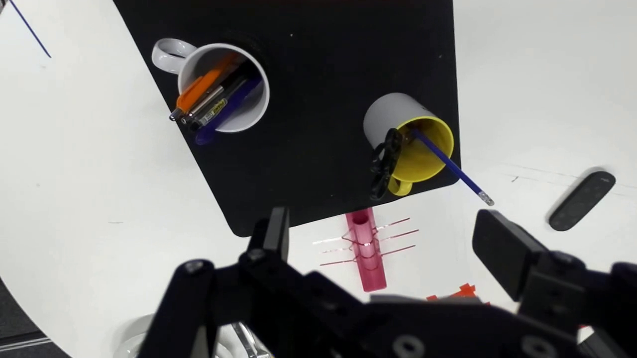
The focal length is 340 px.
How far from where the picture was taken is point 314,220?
546 mm

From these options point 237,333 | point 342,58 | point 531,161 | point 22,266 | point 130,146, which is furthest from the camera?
point 237,333

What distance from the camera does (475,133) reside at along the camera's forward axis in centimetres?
48.5

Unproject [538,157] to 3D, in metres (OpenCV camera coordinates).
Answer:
(0.339, -0.031, 0.513)

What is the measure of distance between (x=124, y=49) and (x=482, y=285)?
0.69 m

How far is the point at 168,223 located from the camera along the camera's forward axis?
0.54 m

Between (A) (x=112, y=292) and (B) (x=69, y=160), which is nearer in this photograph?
(B) (x=69, y=160)

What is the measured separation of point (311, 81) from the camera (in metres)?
0.43

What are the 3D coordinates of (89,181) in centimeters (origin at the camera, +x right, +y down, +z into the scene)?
(-32.2, 0.4, 49.0)

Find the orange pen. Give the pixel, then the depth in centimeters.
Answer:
[198, 93], 34.0 centimeters

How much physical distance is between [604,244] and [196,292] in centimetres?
76.5

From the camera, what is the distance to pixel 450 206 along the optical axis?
54.9 centimetres

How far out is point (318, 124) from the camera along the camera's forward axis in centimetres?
46.4

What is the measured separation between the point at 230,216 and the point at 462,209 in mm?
372

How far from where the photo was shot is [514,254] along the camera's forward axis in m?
0.13

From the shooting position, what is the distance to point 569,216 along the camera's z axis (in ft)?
1.84

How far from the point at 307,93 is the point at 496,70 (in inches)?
9.71

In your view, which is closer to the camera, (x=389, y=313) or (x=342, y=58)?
(x=389, y=313)
